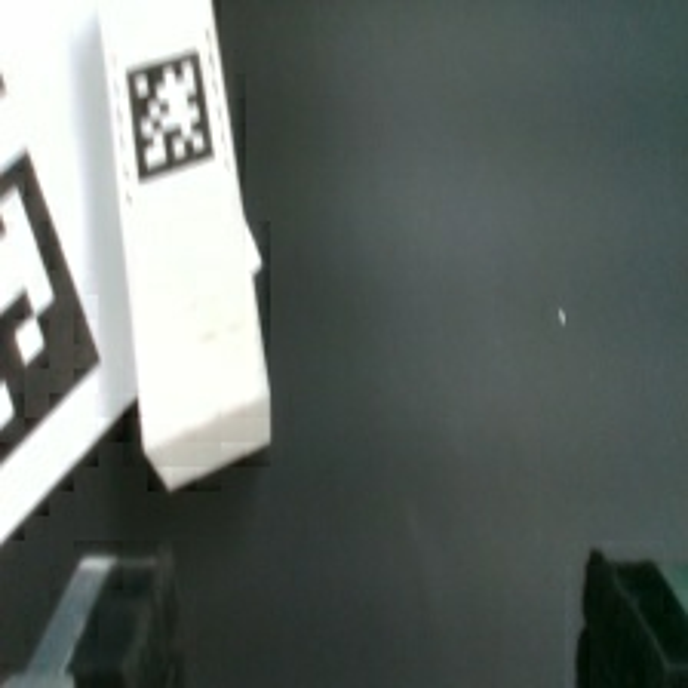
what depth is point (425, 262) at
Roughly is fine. 17 cm
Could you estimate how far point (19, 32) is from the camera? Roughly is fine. 16 cm
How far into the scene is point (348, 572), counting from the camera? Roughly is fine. 15 cm
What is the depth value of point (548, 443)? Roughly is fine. 16 cm
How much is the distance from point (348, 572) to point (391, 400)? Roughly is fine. 3 cm
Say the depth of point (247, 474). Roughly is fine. 15 cm
